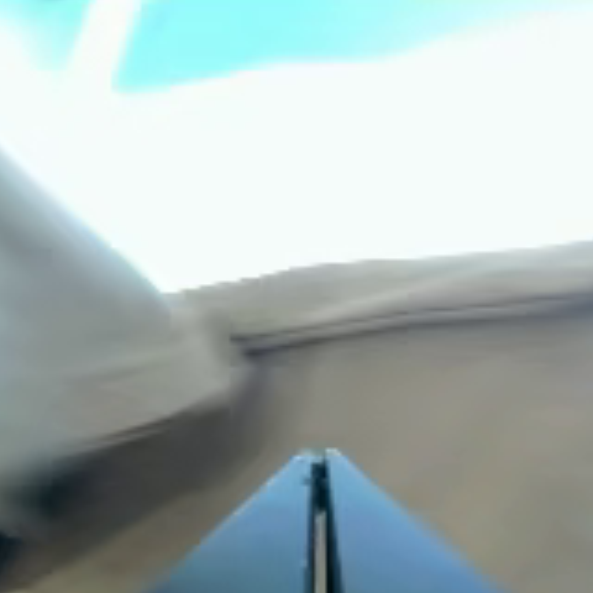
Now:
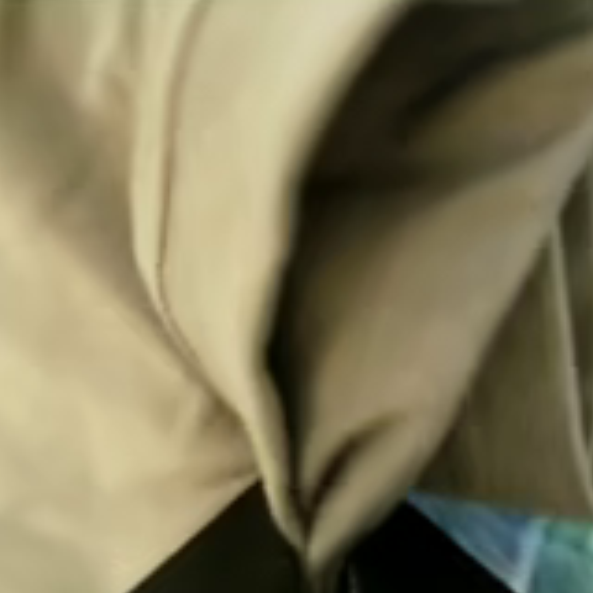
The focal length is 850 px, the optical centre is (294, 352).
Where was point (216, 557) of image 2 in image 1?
on the gripper
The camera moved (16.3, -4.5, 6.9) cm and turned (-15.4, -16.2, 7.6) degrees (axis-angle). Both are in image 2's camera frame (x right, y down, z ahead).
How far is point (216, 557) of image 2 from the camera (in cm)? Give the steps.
In image 1: it moves with the camera, so can't triangulate
Depth by eye ≈ 11.4 cm
